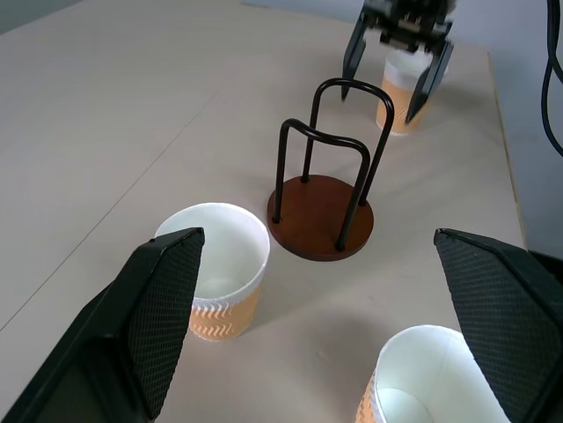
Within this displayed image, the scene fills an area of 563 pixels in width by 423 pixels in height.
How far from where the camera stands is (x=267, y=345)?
0.26 metres

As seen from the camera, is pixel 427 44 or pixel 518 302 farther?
pixel 427 44

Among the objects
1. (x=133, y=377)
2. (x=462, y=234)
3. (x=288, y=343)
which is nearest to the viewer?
(x=133, y=377)

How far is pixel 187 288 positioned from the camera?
90 mm

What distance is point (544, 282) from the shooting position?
0.218 feet

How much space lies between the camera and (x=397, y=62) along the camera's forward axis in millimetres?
413

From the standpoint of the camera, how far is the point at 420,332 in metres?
0.18

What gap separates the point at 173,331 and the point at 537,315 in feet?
0.24

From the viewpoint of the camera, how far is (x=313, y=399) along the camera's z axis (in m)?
0.24

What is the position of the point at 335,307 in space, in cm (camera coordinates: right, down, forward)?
(4.5, 7.8, 28.7)

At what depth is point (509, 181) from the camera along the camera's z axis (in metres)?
0.39

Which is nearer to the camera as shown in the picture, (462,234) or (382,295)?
(462,234)

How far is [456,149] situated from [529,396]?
416mm

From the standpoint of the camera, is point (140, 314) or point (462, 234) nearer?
point (140, 314)

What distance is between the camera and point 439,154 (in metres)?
0.42

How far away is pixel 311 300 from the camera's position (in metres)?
0.29

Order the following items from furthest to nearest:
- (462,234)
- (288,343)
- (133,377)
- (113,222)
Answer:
1. (113,222)
2. (288,343)
3. (462,234)
4. (133,377)

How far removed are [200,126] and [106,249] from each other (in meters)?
0.19

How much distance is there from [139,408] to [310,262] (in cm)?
25.3

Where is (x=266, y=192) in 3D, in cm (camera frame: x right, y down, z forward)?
(-1.6, -2.1, 35.8)

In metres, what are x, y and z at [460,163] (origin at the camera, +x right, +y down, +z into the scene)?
(0.214, -0.059, 0.410)

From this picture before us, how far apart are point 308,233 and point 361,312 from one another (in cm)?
8.2

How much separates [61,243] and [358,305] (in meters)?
0.27
